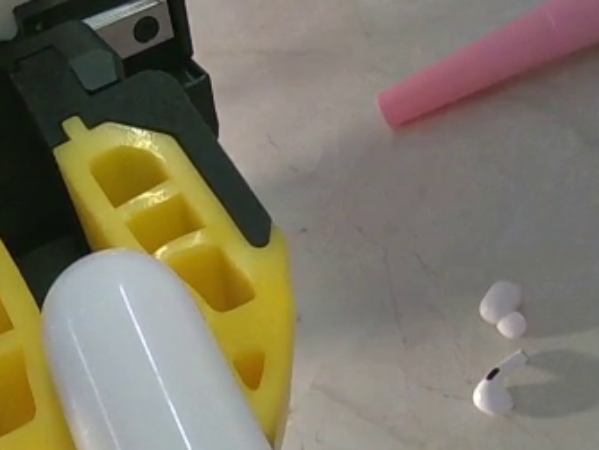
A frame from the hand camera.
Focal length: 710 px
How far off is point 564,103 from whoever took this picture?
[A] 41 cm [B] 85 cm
[A] 41 cm
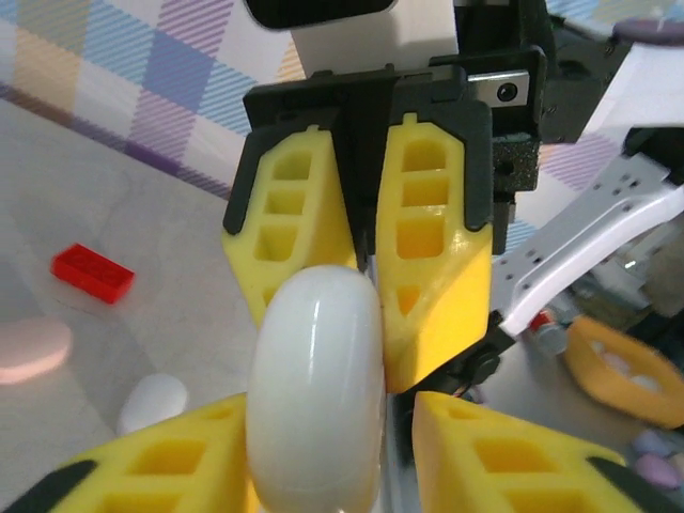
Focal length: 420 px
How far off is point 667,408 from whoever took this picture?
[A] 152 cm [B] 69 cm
[B] 69 cm
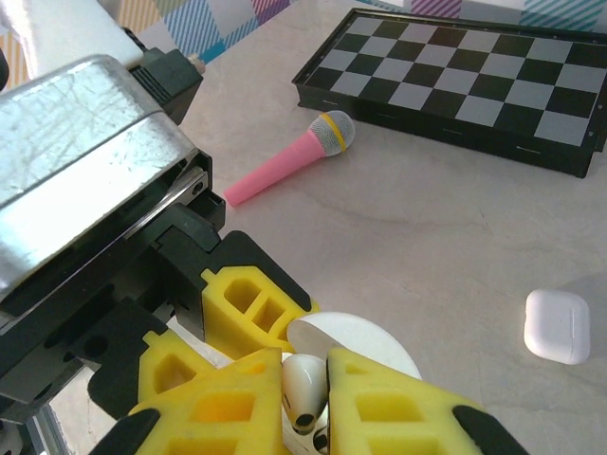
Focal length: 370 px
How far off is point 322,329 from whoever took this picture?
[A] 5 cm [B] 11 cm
[B] 11 cm
